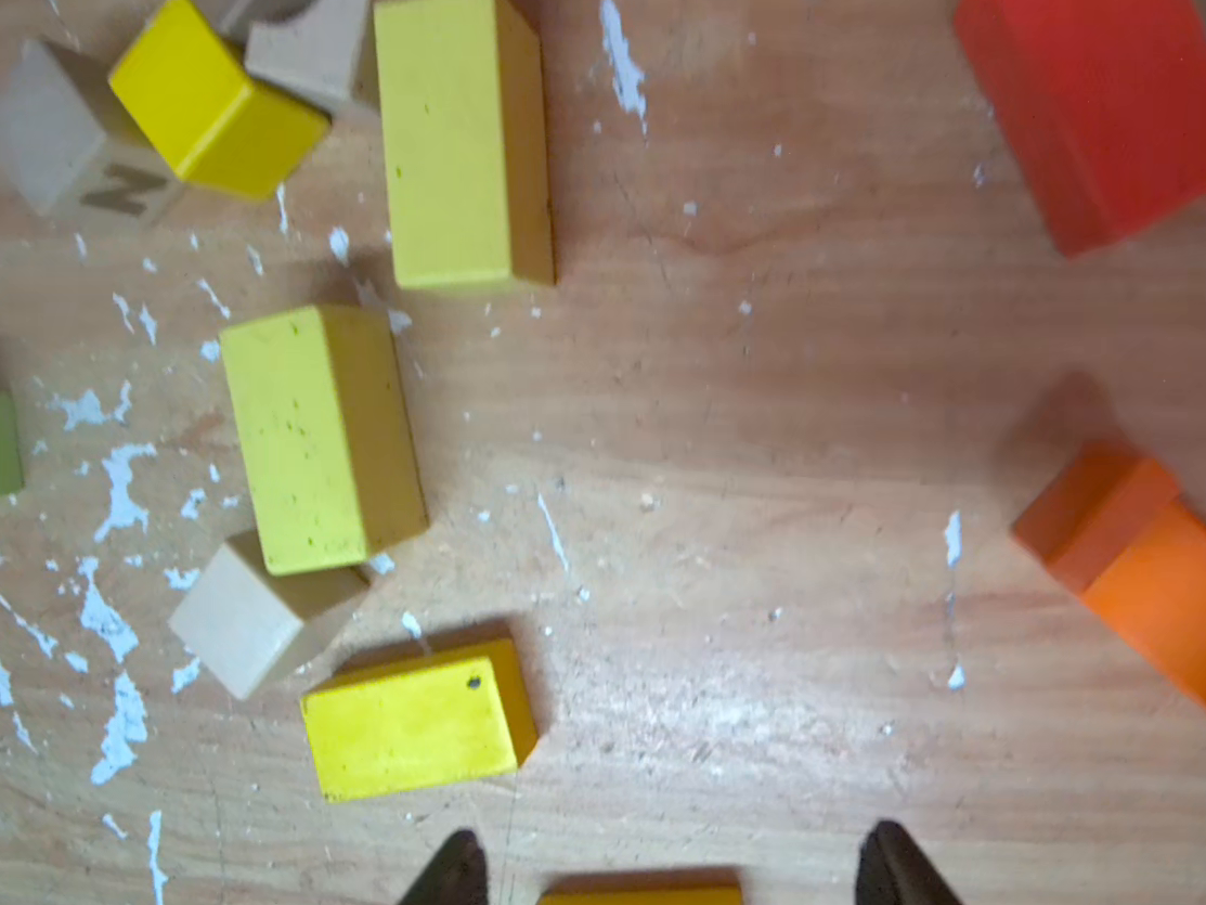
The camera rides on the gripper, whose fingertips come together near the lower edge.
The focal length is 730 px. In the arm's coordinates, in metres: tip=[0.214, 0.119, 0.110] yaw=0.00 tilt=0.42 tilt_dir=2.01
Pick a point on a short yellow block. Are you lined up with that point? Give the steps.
Short yellow block: pixel (221, 126)
Where the gripper would land: (756, 625)
Offset right in the picture ≈ -0.128 m
Offset up in the picture ≈ 0.116 m
Picture right, in the arm's axes = (cos(yaw), sin(yaw)) = (cos(0.00), sin(0.00)) = (1.000, 0.000)
Picture up, in the arm's axes = (-sin(yaw), cos(yaw)) = (0.000, 1.000)
Move = offset right × picture right + offset up × picture up = -0.128 × (1.000, 0.000) + 0.116 × (0.000, 1.000) = (-0.128, 0.116) m
Goal = tip + move = (0.214, 0.119) + (-0.128, 0.116) = (0.086, 0.235) m
Distance to move = √((-0.128)² + 0.116²) = 0.173 m
Lined up (within 0.02 m)? 0.173 ≥ 0.02, so no
